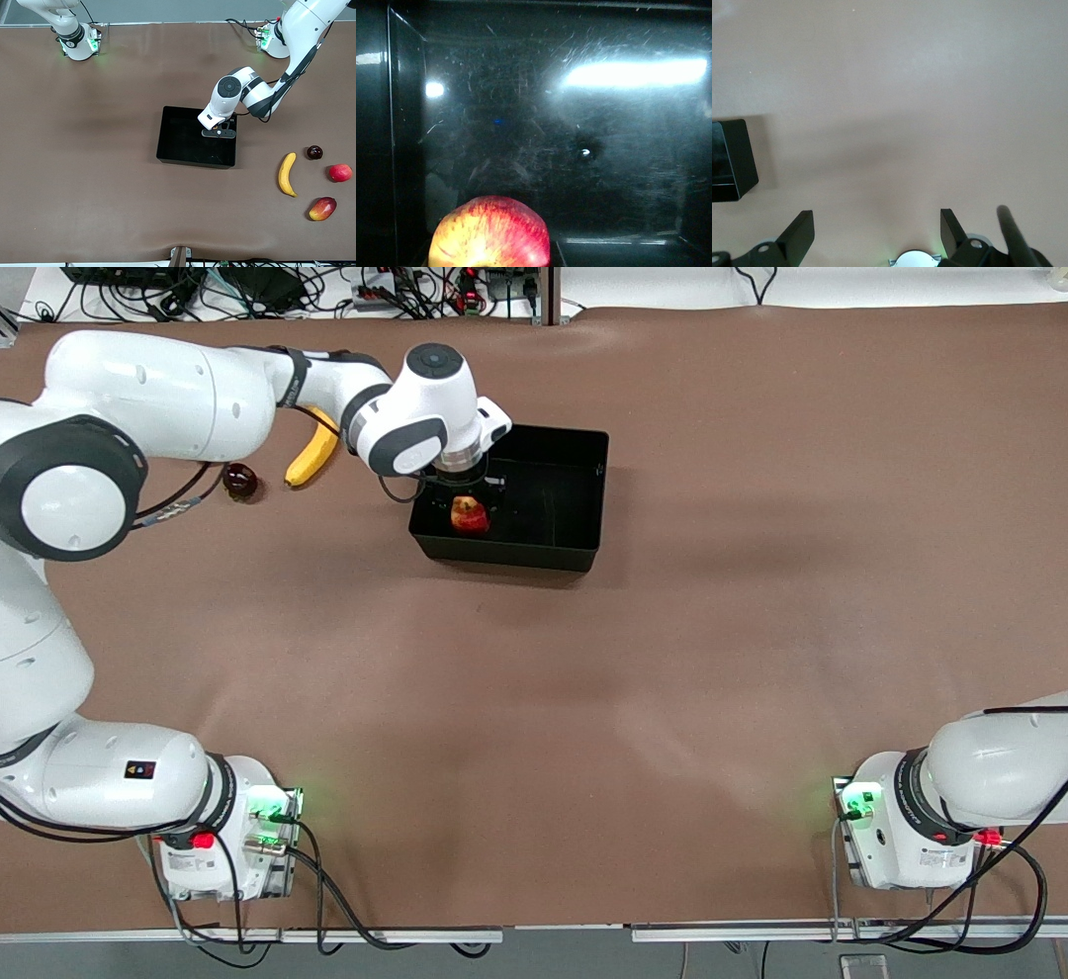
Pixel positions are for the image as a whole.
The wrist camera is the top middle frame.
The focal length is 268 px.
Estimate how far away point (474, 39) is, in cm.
19.3
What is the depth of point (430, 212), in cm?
21.5
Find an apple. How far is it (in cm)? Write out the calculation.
Position in the image: (489, 263)
Opposite edges: (428, 260), (549, 260)
Apparent size = 549 - 428 = 121 px
Actual size ≈ 5.8 cm
Distance from the camera = focal length · actual size / apparent size = 268 · 5.8 / 121 = 12.8 cm
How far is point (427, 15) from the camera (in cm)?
19.0
